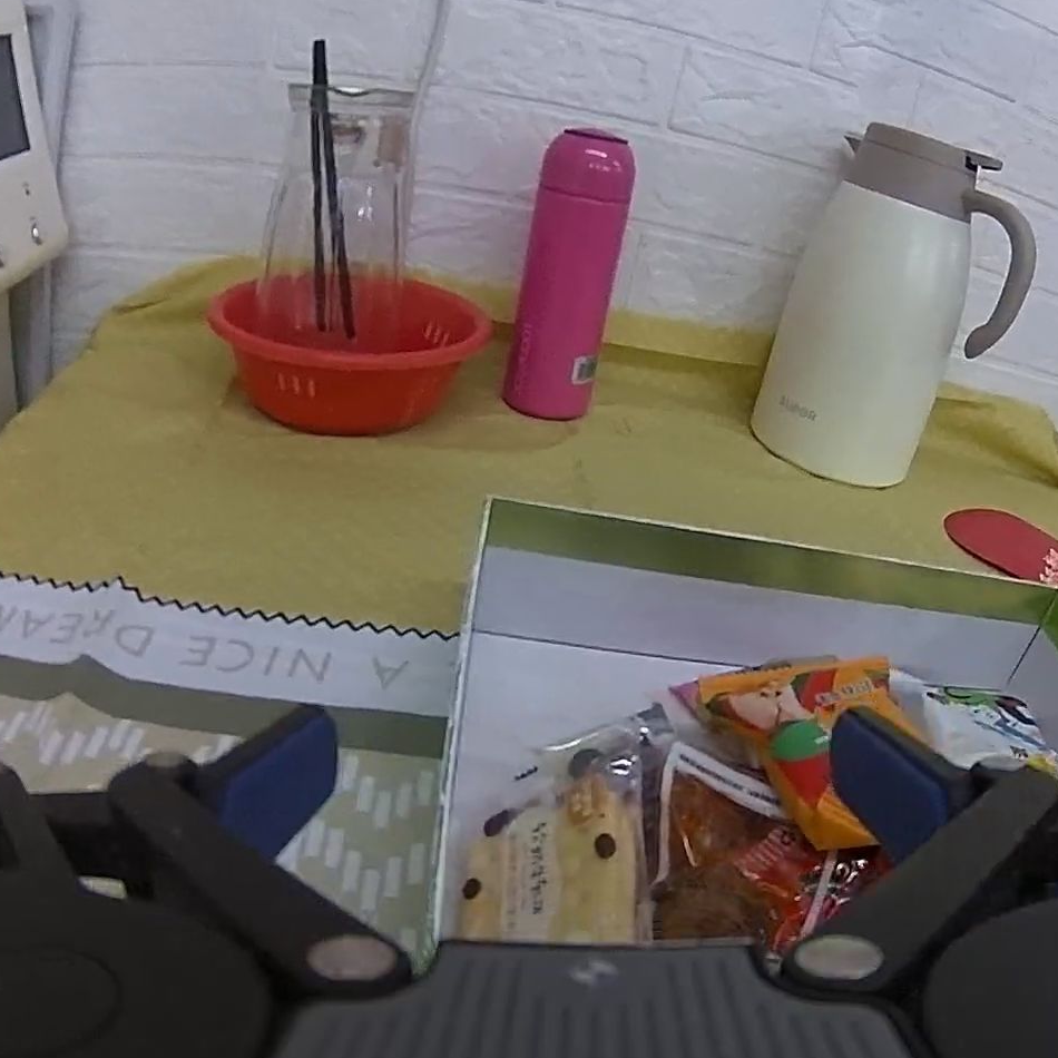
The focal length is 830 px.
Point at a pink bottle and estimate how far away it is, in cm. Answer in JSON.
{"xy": [588, 168], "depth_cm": 49.8}
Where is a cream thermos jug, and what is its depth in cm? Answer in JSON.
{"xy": [873, 309], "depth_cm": 53.7}
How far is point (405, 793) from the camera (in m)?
0.272
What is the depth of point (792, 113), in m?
0.568
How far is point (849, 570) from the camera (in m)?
0.344
